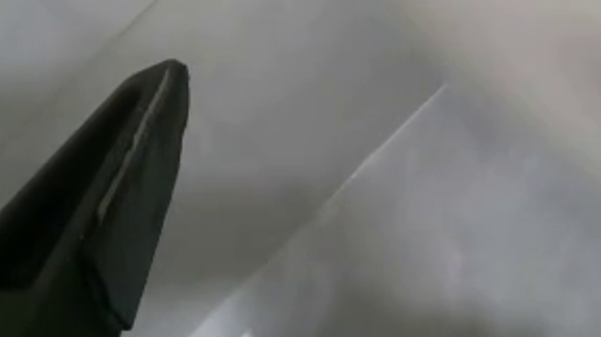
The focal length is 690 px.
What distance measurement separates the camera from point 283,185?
0.859 metres

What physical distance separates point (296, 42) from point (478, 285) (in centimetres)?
33.2

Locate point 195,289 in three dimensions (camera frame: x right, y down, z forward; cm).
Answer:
(-12.9, 15.3, 92.2)

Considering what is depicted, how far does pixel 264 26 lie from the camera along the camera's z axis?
67.8cm

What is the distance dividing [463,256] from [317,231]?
0.675ft

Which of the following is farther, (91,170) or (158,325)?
(158,325)

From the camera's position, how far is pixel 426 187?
0.835 m

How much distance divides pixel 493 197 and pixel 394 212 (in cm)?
12.6

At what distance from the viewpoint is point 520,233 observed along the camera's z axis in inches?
29.53

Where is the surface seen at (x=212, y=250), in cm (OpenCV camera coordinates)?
(-10.4, 9.8, 88.2)

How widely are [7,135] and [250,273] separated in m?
0.383

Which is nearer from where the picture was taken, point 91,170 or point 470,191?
point 91,170

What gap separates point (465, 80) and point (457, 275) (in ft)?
0.798

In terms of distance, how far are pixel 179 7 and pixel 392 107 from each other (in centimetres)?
32.4

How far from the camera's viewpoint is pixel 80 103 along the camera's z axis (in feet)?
2.156

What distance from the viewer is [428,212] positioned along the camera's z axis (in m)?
0.823

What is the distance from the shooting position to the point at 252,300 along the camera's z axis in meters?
0.913

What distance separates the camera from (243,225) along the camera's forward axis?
877 millimetres

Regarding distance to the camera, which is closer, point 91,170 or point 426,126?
point 91,170

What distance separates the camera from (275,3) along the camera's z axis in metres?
0.664

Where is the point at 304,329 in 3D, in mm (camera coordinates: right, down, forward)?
(9, 193, 859)
